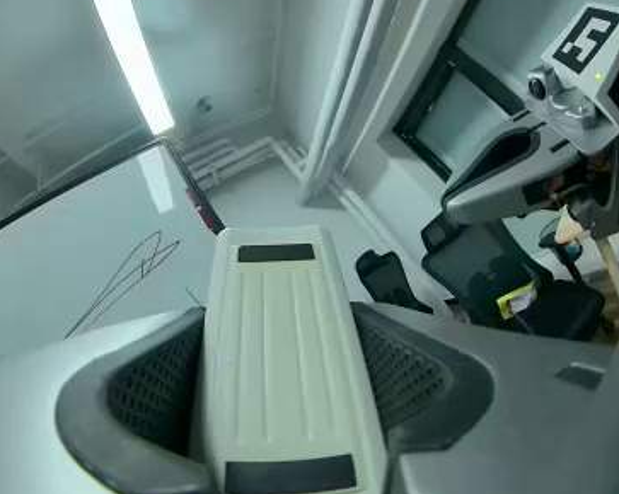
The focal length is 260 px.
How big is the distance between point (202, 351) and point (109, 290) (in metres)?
0.459

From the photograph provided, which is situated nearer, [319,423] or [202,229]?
[319,423]

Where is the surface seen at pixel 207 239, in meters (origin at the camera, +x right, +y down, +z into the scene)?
(-0.211, -0.011, 0.510)

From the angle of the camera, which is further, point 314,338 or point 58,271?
point 58,271

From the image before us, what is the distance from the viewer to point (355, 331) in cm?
10.8

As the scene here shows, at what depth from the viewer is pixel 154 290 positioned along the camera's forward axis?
17.51 inches

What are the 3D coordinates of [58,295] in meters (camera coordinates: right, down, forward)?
(-0.467, 0.120, 0.367)

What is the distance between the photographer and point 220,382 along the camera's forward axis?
90 millimetres

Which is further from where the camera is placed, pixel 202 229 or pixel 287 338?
pixel 202 229

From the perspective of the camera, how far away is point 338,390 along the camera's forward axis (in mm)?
91

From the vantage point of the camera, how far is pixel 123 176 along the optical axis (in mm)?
483

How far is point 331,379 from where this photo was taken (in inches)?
3.69

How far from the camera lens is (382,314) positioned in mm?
109

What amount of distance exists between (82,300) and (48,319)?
0.266 ft

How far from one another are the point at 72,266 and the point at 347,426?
56.6 cm

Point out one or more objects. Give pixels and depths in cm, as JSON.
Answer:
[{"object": "eraser", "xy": [280, 377], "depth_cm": 9.3}]

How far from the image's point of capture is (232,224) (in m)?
2.767

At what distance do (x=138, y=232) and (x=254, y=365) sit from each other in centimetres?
49.9
